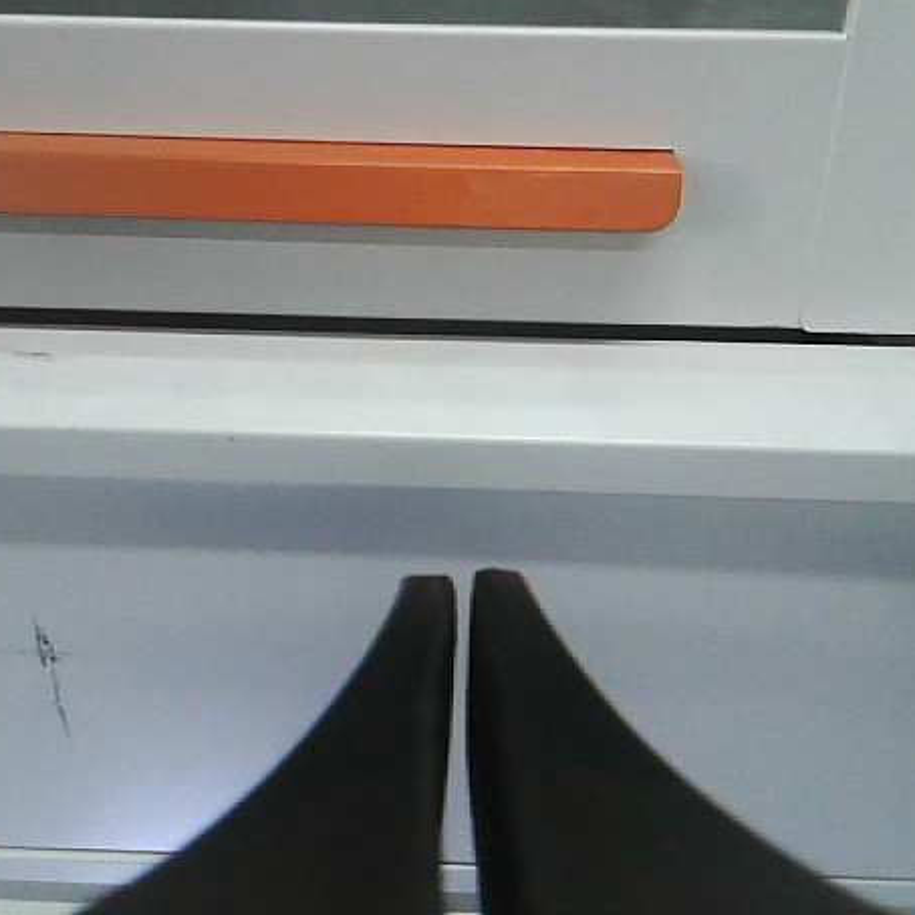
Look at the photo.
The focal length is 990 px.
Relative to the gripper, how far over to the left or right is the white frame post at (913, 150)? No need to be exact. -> 156mm right
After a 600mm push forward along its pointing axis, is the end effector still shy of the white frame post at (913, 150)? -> no
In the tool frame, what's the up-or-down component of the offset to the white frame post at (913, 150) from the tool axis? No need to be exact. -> 28mm up
